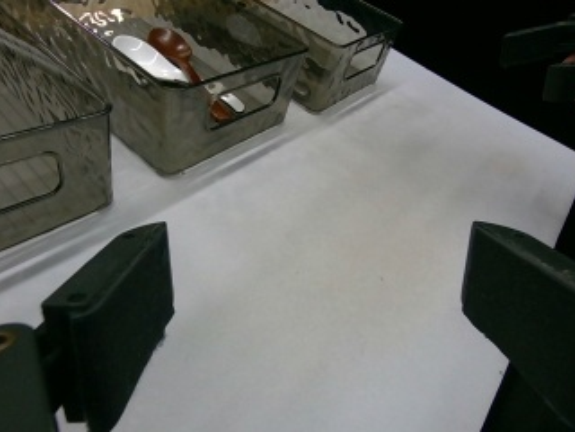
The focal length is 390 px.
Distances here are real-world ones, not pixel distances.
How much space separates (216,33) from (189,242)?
0.829ft

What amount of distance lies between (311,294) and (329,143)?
17.8 centimetres

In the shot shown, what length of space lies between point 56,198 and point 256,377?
153mm

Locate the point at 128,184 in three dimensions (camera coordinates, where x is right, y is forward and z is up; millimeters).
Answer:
(-115, 281, 23)

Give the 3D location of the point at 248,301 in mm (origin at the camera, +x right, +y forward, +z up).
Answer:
(-24, 244, -53)

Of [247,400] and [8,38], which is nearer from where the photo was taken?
[247,400]

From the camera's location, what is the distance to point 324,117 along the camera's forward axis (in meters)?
0.415

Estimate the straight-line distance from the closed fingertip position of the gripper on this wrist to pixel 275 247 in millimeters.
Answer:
166

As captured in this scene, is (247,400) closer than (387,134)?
Yes

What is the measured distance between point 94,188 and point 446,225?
28.2cm

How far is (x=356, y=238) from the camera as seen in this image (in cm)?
30.6

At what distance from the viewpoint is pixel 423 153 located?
41.7cm

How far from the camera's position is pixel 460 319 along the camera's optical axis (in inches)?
10.93

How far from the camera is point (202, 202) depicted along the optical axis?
289 mm

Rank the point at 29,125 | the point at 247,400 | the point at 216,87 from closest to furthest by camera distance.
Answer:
the point at 247,400
the point at 216,87
the point at 29,125

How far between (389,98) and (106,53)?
33.6 cm

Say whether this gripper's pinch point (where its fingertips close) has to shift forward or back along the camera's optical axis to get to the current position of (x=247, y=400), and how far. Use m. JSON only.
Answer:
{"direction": "forward", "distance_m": 0.090}

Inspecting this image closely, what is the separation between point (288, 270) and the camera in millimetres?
267

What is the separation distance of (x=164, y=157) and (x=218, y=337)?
0.445ft

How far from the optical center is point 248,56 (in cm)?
38.3

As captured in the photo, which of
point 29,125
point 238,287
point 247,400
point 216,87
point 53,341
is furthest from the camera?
point 29,125

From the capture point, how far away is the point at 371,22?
0.479 m

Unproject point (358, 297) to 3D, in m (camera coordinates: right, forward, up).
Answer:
(0.049, 0.267, -0.056)

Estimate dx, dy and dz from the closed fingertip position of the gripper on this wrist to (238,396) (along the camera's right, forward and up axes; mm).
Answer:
(-35, 90, -87)

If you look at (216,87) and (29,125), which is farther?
(29,125)

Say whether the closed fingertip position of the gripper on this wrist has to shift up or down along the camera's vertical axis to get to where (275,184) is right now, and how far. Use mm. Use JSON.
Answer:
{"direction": "up", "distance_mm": 34}

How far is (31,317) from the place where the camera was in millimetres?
203
